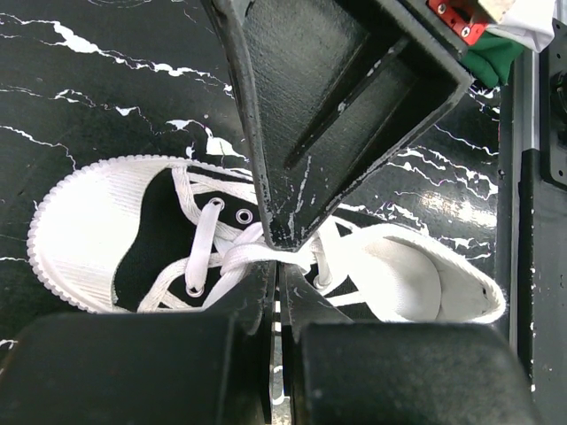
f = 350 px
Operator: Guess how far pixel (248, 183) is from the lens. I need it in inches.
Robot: Around 7.6 inches.
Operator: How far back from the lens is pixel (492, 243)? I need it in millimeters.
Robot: Around 303 millimeters.
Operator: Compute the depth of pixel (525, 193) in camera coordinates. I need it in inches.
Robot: Around 13.1 inches.
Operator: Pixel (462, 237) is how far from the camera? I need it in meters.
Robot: Around 0.293 meters.
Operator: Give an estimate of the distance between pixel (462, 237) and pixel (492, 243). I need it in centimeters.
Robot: Around 3.3 centimeters.
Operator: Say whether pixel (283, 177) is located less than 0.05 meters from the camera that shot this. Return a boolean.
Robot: False
